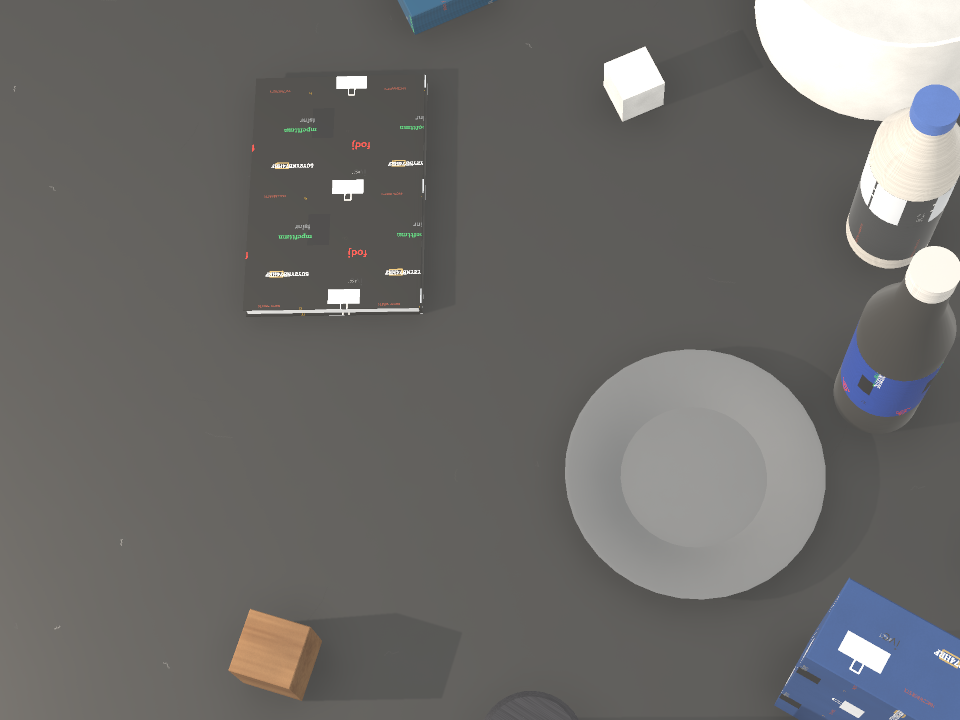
Query: Find the distance between the plate at (695, 474) and the camera. (in meters)
Result: 1.22
Query: How far off is the block at (634, 84) from whoever took this picture? (in meters)
Result: 1.29
Query: I need to know: is pixel (868, 595) over 2 m from the camera?
Result: no
Query: Is it the case that the bottle at (907, 179) lies farther from the camera than pixel (245, 149)?
Result: no
